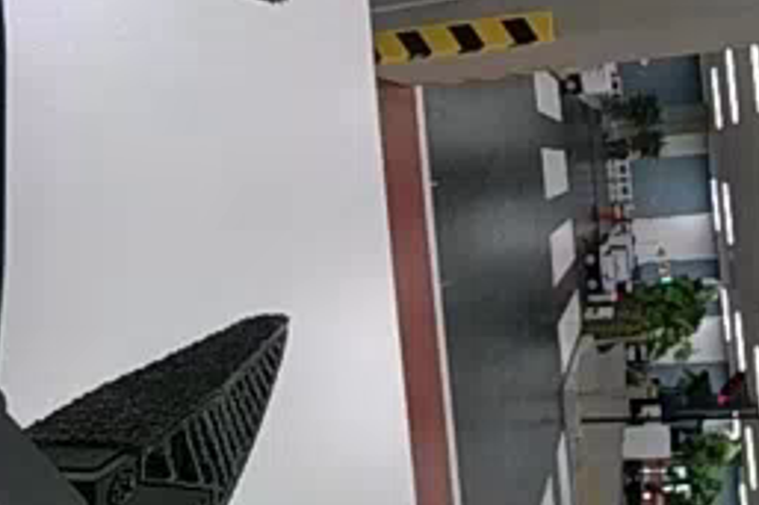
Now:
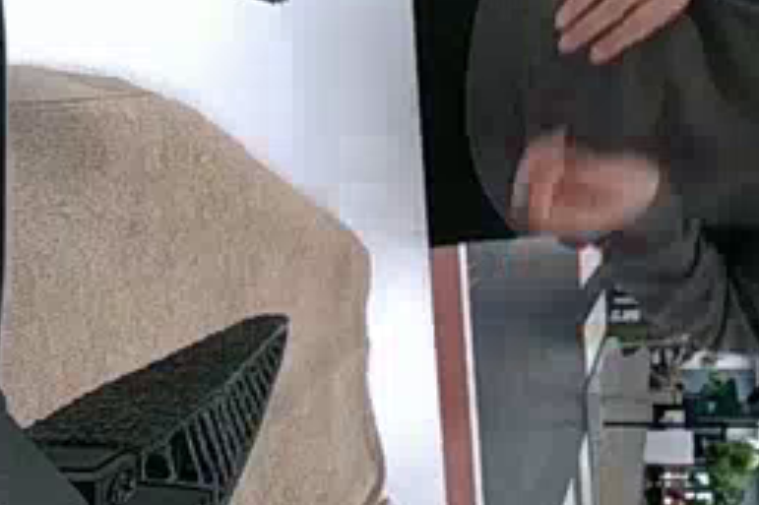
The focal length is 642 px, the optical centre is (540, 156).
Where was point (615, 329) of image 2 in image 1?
[590, 326]
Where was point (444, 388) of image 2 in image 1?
[419, 391]
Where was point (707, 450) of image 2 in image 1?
[684, 443]
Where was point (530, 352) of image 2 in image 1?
[505, 353]
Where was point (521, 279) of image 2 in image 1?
[494, 280]
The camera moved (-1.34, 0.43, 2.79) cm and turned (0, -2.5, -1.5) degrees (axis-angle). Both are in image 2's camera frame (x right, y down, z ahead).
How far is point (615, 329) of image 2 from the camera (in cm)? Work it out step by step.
Match in image 1: (590, 326)
Lens distortion: small
Corrected for the turn = (590, 326) rotated by (0, 2.5, 1.5) degrees = (614, 328)
Parallax in x = 614 − 615 = -1 px, too small to triangulate
Depth by eye ≈ 838.0 cm
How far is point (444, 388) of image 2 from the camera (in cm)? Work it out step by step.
Match in image 1: (419, 391)
Lens distortion: small
Corrected for the turn = (419, 391) rotated by (0, 2.5, 1.5) degrees = (442, 386)
Parallax in x = 442 − 444 = -2 px, too small to triangulate
Depth by eye ≈ 278.7 cm
